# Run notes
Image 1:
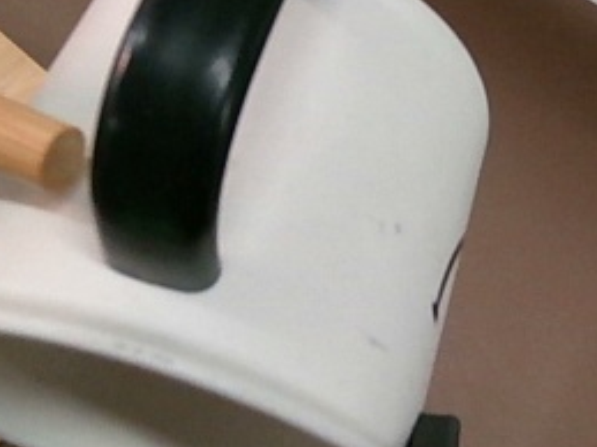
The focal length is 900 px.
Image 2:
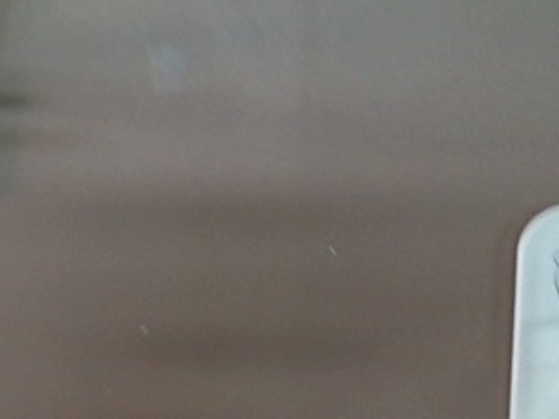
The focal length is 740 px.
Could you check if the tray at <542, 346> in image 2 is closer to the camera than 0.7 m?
yes
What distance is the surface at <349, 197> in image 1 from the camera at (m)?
About 0.139 m.
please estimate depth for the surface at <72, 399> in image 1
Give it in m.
0.189 m from the camera.
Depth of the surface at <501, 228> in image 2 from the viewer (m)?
Approximately 0.548 m.
